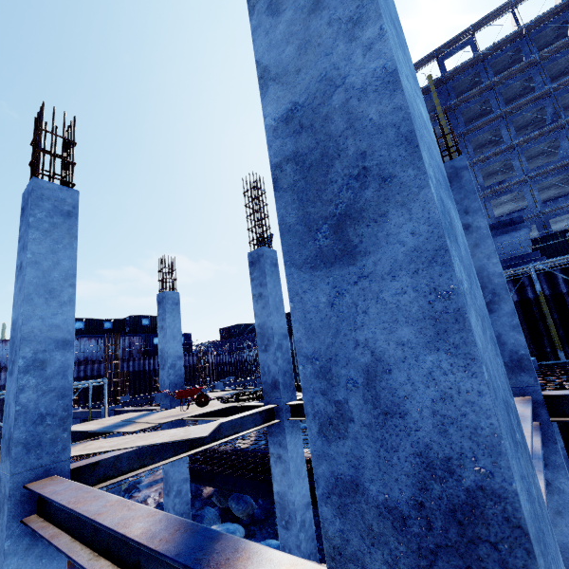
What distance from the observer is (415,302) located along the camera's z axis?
928 millimetres

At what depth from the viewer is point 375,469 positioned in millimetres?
950

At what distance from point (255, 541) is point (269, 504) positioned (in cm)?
136

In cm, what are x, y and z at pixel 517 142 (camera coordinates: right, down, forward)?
(2431, -1477, 3156)

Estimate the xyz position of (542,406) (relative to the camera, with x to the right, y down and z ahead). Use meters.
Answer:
(3.79, 1.78, 4.42)

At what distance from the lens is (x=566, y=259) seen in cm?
1021

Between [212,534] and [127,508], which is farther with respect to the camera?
[127,508]

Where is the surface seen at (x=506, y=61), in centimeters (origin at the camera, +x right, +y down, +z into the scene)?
(2630, -2635, 3578)

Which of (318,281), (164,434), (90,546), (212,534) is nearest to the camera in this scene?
(318,281)

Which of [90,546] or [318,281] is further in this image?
[90,546]

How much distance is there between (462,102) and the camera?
3598 cm

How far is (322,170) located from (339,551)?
1.35 meters

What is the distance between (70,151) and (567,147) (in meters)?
41.8

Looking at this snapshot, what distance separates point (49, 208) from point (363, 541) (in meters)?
5.62

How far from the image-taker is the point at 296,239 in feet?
4.10

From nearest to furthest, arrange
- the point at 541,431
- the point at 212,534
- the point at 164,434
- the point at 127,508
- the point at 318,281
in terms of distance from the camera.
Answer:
the point at 318,281 < the point at 212,534 < the point at 127,508 < the point at 541,431 < the point at 164,434

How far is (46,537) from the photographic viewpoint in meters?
3.01

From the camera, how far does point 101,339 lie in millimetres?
29517

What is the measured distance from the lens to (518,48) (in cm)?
3441

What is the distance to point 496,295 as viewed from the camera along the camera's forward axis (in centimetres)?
492

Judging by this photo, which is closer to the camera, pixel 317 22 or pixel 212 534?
pixel 317 22

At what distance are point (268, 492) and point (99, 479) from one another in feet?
22.9

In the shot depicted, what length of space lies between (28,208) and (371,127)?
5.31 m
